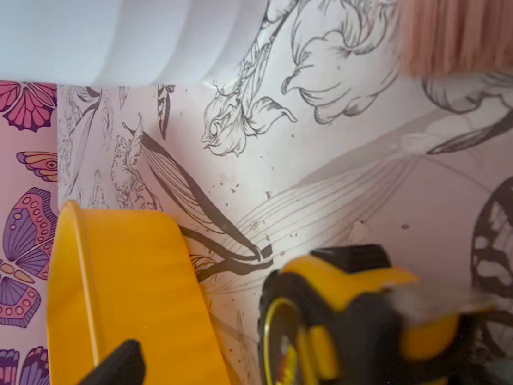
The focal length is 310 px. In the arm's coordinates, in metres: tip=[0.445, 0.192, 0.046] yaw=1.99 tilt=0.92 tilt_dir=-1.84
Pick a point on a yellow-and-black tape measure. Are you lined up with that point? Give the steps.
Yellow-and-black tape measure: pixel (327, 341)
Where the gripper would land, going straight down: (285, 358)
Gap right in the image ≈ 0.023 m
Gap up in the image ≈ 0.015 m
Image right, in the arm's axes = (cos(yaw), sin(yaw)) = (cos(1.99), sin(1.99)) = (-0.407, 0.913)
Image up, in the arm's axes = (-sin(yaw), cos(yaw)) = (-0.913, -0.407)
Move = gap right × image right + gap up × image up = 0.023 × (-0.407, 0.913) + 0.015 × (-0.913, -0.407) = (-0.023, 0.015) m
Target = tip + move = (0.445, 0.192) + (-0.023, 0.015) = (0.422, 0.207) m
Length of the move = √((-0.023)² + 0.015²) = 0.027 m
Lined up (within 0.02 m)? 0.027 ≥ 0.02, so no
